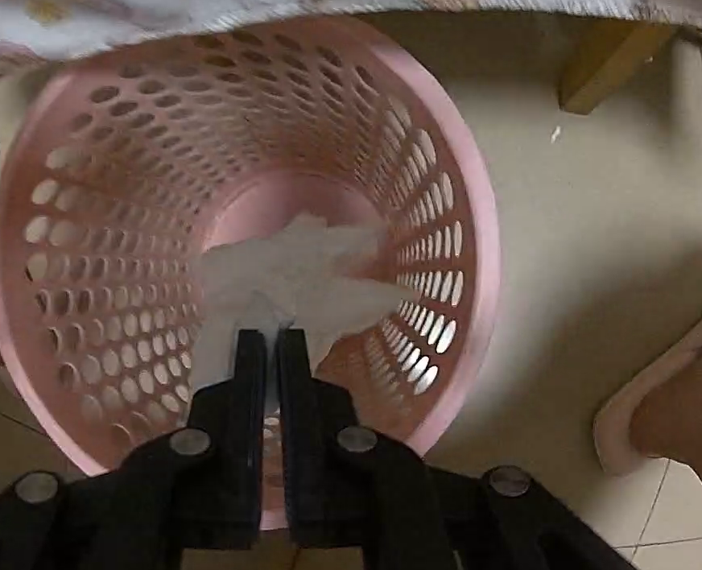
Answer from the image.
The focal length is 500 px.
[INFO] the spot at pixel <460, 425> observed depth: 40 centimeters.
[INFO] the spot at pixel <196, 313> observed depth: 39 centimeters.
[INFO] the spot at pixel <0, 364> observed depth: 39 centimeters.
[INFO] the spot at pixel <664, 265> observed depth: 39 centimeters.
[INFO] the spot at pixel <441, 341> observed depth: 22 centimeters.
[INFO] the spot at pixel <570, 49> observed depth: 38 centimeters.
